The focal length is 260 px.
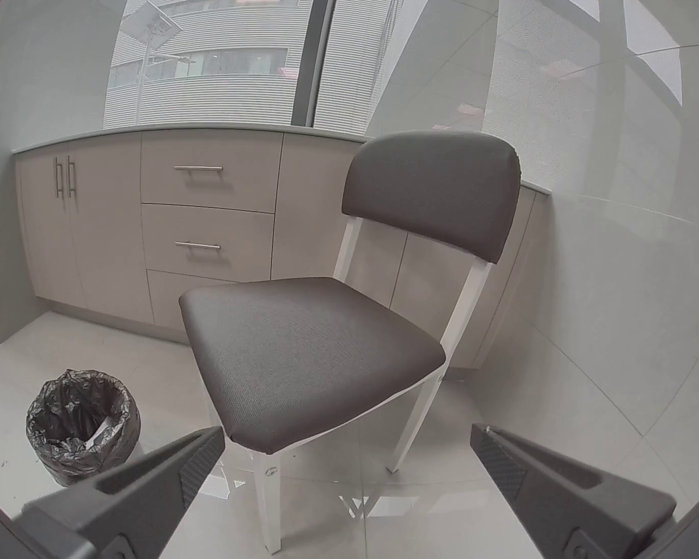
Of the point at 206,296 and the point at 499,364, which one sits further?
the point at 499,364

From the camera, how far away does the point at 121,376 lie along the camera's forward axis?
686 mm

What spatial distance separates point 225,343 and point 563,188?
90.4cm

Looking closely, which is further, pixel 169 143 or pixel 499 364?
pixel 499 364

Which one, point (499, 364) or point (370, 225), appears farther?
point (499, 364)

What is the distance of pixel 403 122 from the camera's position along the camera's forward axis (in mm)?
1046

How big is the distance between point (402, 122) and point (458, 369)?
3.505ft

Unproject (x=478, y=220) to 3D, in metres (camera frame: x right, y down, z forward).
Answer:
(0.200, -0.093, 0.382)

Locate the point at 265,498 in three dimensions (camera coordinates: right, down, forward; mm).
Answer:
(-107, 276, 257)

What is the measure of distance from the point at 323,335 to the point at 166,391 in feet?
2.266

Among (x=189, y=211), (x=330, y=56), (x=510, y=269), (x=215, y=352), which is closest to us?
(x=215, y=352)

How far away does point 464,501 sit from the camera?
52.6cm

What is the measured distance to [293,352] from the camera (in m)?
0.332

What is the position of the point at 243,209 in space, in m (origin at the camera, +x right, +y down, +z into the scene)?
(-0.295, -0.199, 0.698)

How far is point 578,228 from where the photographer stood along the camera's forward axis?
21.96 inches

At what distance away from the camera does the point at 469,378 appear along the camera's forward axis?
3.222ft

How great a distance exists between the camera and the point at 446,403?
0.896 meters

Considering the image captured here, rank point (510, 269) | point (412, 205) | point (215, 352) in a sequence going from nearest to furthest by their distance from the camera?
point (215, 352) → point (412, 205) → point (510, 269)

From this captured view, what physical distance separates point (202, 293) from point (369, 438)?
2.033 ft

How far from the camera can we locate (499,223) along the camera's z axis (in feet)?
1.182

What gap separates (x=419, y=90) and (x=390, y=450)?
137.9 centimetres

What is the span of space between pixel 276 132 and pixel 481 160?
0.511 m

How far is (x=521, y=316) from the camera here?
0.749m
